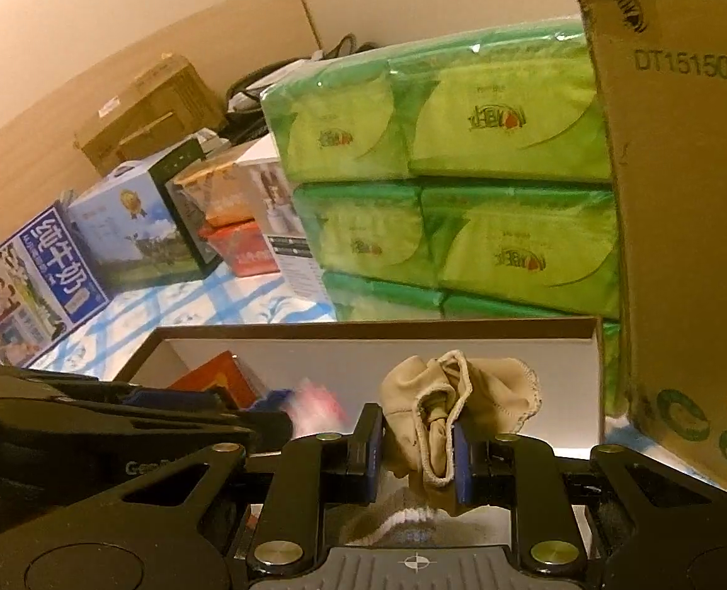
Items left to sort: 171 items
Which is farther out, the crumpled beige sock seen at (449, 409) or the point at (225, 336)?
point at (225, 336)
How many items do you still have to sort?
171 items.
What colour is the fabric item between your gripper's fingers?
Beige.
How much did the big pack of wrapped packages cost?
I can't tell from the photo.
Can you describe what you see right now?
My gripper is holding a crumpled piece of beige fabric over an open box, with green plastic-wrapped packages, cartons and containers on a blue and white checked cloth behind it.
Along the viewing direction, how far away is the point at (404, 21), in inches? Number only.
42.6
